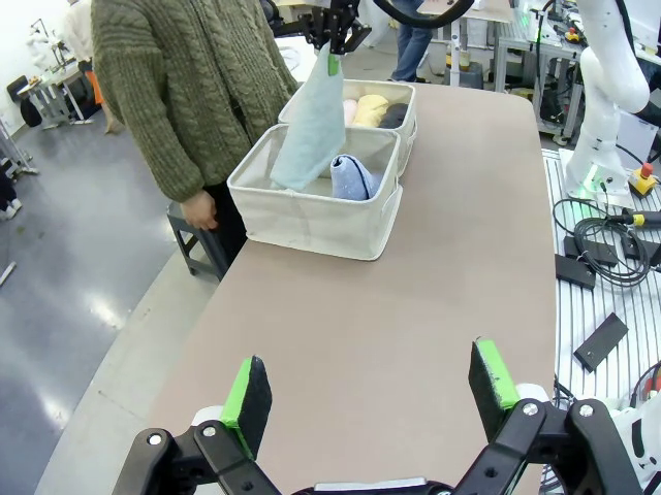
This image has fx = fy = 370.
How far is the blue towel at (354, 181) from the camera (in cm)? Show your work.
Actual span ≈ 6.4 cm
Opposite edges: (353, 199), (357, 160)
Span in the image = √((357 − 353)² + (199 − 160)²) = 39 px
Depth = focal length × actual span / span in the image = 370 × 6.4 / 39 = 60.7 cm
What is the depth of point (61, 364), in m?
1.587
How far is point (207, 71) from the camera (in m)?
0.687
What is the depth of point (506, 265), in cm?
61.9
